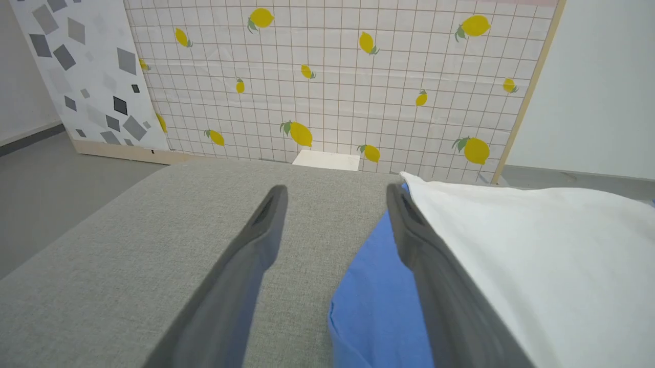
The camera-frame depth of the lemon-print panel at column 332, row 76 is 79.0 centimeters.
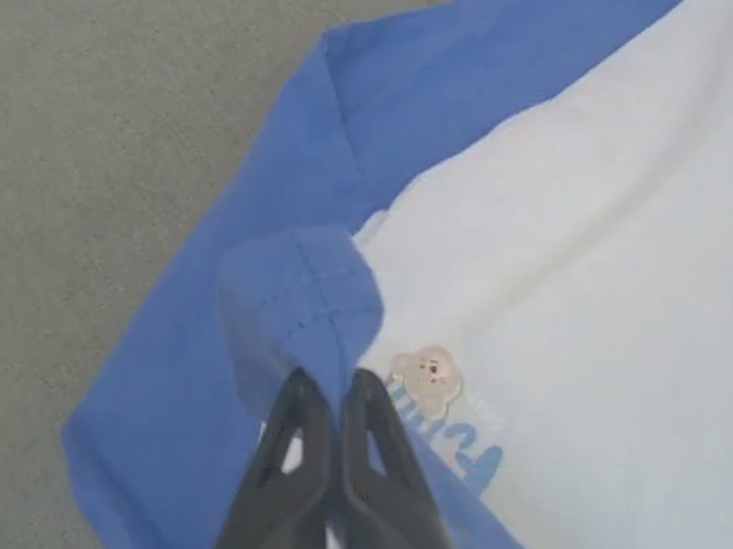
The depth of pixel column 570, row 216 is 24.8 centimeters.
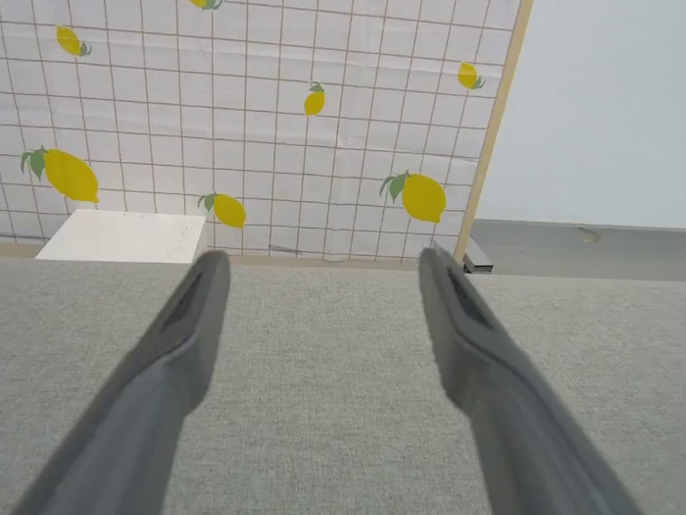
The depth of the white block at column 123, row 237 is 73.8 centimeters.
